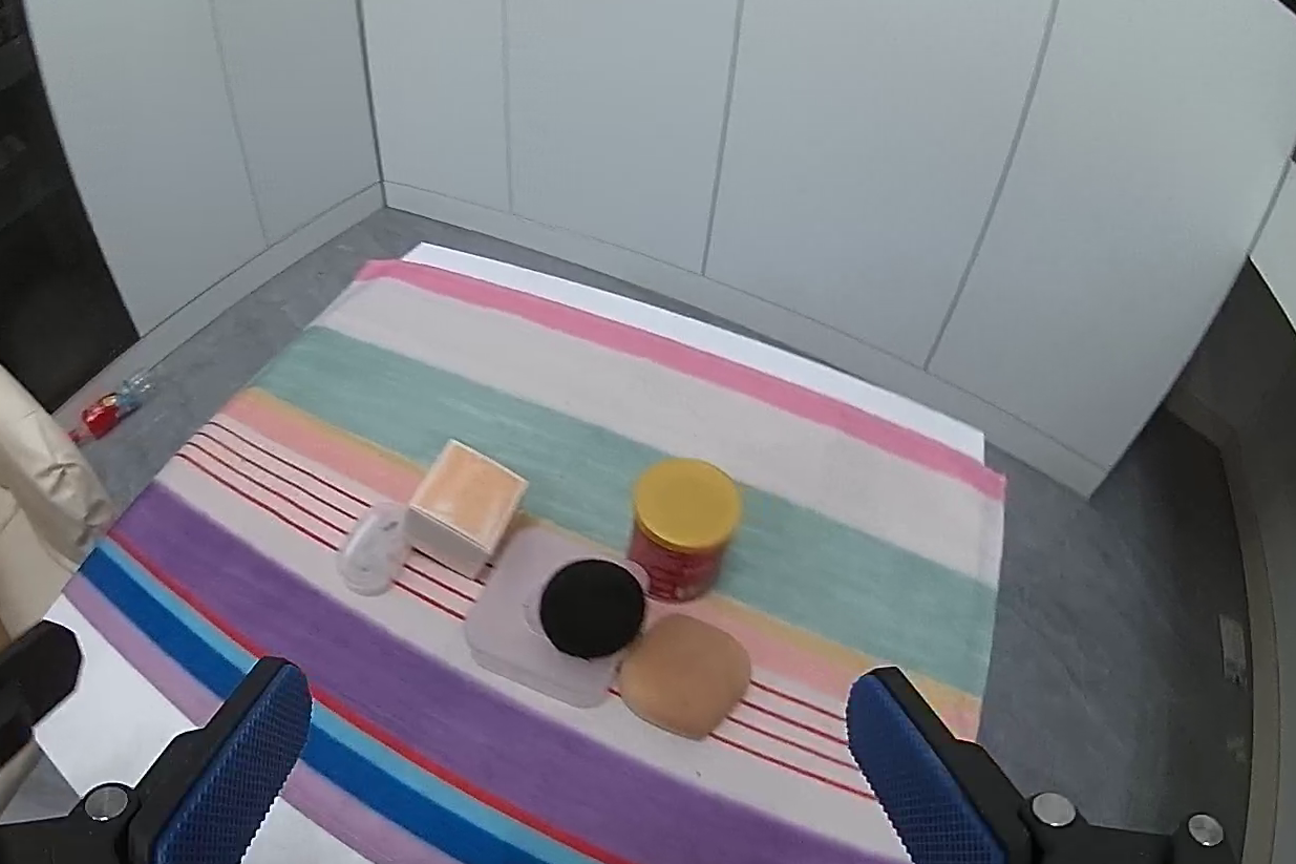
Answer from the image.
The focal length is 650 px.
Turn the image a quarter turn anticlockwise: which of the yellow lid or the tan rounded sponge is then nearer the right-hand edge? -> the tan rounded sponge
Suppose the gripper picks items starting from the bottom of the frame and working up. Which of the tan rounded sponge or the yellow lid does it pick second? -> the yellow lid
